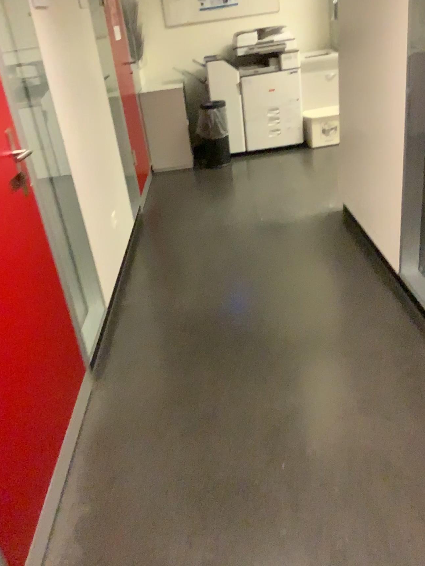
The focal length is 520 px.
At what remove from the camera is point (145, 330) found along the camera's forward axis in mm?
2658

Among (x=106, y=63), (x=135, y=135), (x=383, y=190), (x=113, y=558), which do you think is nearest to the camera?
(x=113, y=558)

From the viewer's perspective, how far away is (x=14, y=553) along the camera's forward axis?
4.61 ft

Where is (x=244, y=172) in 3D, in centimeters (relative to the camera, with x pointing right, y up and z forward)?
(30, 105, 493)

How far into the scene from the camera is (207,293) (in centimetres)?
291

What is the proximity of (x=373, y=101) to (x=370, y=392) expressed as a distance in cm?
147

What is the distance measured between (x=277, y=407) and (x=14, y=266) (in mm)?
1101

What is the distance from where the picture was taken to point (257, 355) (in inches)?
92.8

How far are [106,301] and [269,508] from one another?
1.43m

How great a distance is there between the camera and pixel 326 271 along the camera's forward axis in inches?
118

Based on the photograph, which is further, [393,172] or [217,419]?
[393,172]

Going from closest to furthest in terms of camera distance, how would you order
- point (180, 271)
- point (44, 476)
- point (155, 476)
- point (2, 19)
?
point (44, 476), point (155, 476), point (2, 19), point (180, 271)

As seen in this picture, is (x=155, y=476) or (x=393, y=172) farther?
(x=393, y=172)

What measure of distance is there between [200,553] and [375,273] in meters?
1.83

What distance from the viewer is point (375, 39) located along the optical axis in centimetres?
244

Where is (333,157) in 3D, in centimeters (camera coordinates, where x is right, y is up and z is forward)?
(114, 118, 492)

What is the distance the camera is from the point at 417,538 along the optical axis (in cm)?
150

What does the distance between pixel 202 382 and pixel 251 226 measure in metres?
1.71

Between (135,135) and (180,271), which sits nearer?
(180,271)

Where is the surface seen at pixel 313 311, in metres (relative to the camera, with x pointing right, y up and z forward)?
(0.51, -0.14, 2.63)

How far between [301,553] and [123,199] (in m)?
2.66

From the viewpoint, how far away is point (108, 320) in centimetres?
268

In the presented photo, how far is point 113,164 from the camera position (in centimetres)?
340
